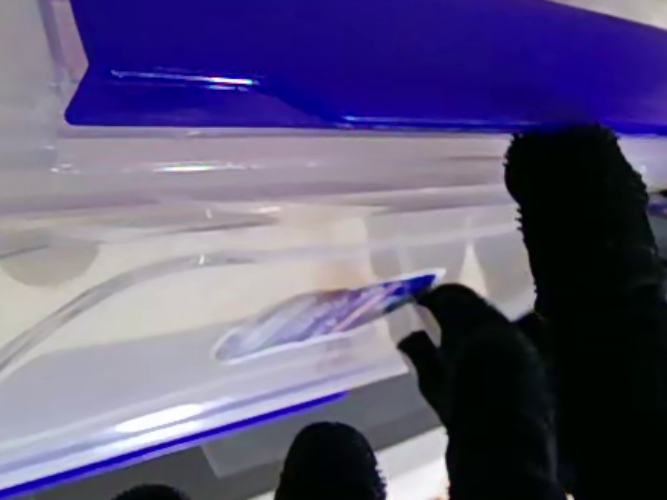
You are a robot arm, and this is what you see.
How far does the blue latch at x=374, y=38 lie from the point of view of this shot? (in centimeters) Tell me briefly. About 11.8 cm from the camera.
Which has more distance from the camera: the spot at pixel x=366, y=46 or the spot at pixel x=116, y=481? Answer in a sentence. The spot at pixel x=116, y=481 is deeper.
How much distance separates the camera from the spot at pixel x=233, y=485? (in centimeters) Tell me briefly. Maybe 60.7 cm.
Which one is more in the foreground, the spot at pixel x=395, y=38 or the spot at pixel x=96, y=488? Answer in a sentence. The spot at pixel x=395, y=38 is nearer.
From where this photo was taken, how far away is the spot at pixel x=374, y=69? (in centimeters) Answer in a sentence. It's about 11.6 cm away.
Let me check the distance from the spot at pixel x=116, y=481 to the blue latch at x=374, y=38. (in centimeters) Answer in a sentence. The distance is about 50.1 cm.
